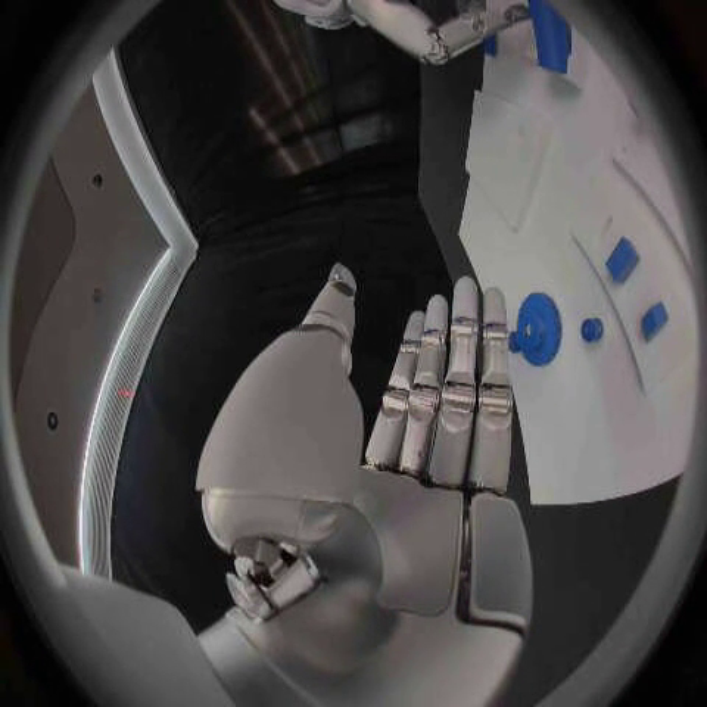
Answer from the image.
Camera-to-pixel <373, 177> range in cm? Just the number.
109
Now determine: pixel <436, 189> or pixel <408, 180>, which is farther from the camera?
pixel <408, 180>
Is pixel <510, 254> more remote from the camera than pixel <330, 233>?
No.
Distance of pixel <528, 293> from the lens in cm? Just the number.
17
